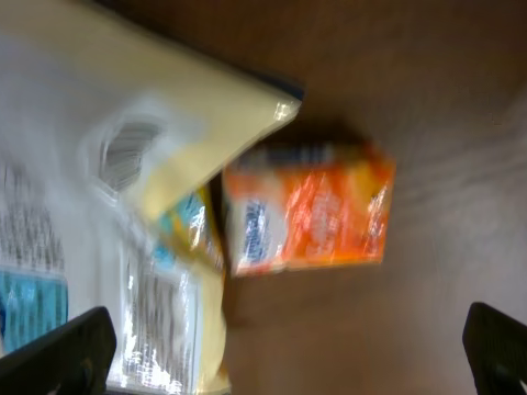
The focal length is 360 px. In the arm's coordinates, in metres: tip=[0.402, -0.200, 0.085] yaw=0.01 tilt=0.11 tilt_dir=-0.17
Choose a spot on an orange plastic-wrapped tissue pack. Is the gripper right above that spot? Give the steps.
Orange plastic-wrapped tissue pack: pixel (309, 192)
Where the gripper would land: (273, 210)
Offset right in the picture ≈ 0.015 m
Offset up in the picture ≈ 0.007 m
Picture right, in the arm's axes = (cos(yaw), sin(yaw)) = (cos(0.01), sin(0.01)) = (1.000, 0.010)
Picture up, in the arm's axes = (-sin(yaw), cos(yaw)) = (-0.010, 1.000)
Move = offset right * picture right + offset up * picture up = 0.015 * (1.000, 0.010) + 0.007 * (-0.010, 1.000) = (0.015, 0.007) m
Target = tip + move = (0.402, -0.200) + (0.015, 0.007) = (0.417, -0.193) m
Length of the move = sqrt(0.015^2 + 0.007^2) = 0.017 m
Lined up (within 0.02 m)? 0.017 < 0.02, so yes
